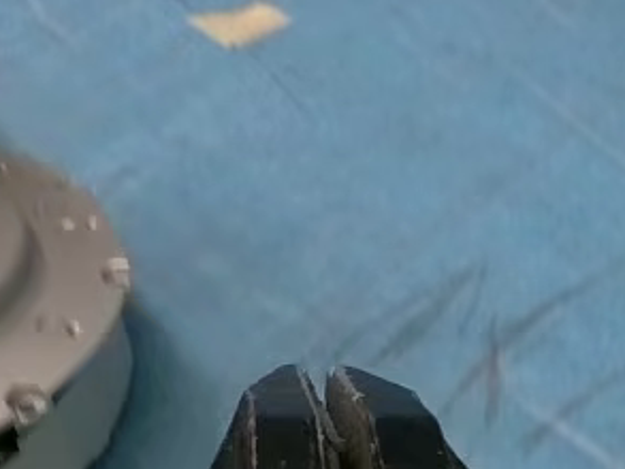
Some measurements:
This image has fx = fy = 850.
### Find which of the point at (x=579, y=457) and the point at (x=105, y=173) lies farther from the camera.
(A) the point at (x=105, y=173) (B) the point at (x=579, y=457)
A

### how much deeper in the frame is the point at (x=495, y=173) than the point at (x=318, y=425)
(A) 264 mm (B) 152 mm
B

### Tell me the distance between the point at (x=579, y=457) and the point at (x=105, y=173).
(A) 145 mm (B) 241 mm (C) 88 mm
A

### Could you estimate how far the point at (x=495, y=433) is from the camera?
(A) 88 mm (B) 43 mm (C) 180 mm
C

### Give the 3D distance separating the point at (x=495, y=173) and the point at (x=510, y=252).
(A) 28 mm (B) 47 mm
A

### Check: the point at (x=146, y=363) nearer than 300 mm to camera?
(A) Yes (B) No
A

